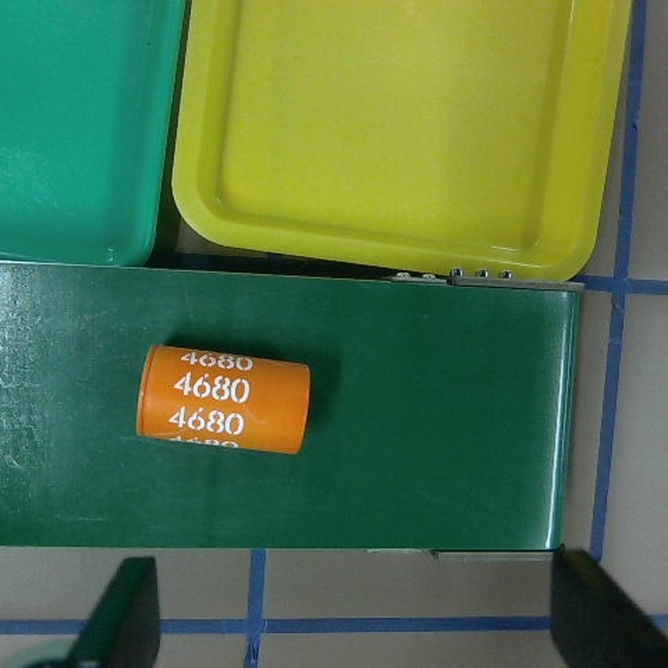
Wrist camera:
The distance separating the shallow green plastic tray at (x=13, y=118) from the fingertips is 34.7 centimeters.
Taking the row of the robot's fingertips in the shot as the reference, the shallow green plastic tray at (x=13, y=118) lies above it.
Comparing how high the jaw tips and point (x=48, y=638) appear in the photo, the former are higher.
